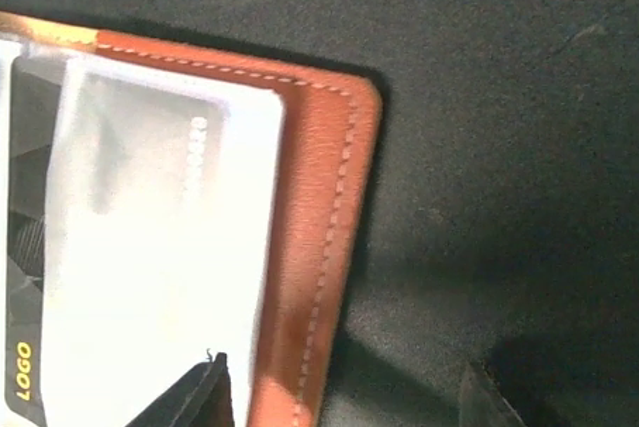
the move, not forward, that aims the claw at the card holder seen at x=331, y=121 in millimetres? No need to be exact. Just the number. Use signs: + is right and up.
Answer: (-3, 41)
How much does the wrist need to advance for the fingertips to be even with the card holder seen at x=331, y=121 in millimetres? No need to be exact. Just the number.
Answer: 22
